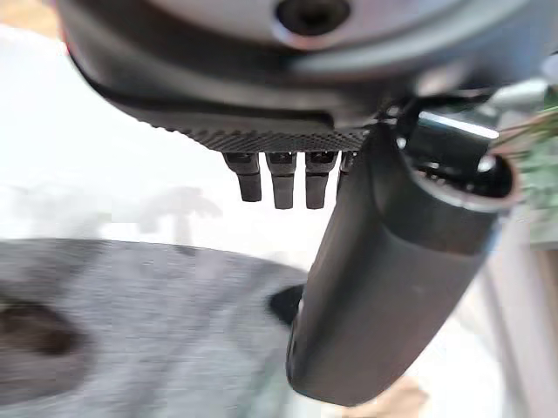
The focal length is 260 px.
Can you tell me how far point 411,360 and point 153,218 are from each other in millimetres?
604

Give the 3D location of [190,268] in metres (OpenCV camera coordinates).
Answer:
(-0.235, 0.114, 0.607)

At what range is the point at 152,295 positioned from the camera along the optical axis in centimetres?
55.9

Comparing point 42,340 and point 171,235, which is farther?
point 171,235

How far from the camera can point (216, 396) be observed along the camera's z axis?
598mm

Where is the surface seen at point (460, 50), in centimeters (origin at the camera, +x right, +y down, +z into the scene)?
(3.0, -3.0, 4.7)

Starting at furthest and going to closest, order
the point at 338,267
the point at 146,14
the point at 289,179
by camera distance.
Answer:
the point at 289,179 → the point at 338,267 → the point at 146,14

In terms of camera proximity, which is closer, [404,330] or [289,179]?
[404,330]

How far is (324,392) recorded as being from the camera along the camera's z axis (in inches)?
4.02

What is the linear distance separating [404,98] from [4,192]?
2.189ft

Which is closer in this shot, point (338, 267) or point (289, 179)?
point (338, 267)

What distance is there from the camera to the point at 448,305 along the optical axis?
0.073 m

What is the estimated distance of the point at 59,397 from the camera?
45.8 centimetres

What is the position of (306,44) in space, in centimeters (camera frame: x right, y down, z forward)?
(0.3, -3.2, 4.9)

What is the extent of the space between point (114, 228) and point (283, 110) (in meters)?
0.602

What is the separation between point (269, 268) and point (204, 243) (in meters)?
0.187

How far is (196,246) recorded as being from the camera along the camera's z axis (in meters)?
0.622

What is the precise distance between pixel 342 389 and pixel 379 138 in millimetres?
92

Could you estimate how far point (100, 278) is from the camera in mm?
516

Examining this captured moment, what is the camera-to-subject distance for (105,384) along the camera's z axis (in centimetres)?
49.7

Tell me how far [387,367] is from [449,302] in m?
0.035

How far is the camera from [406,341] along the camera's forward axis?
8.2cm

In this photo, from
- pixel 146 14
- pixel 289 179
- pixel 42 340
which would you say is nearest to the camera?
pixel 146 14
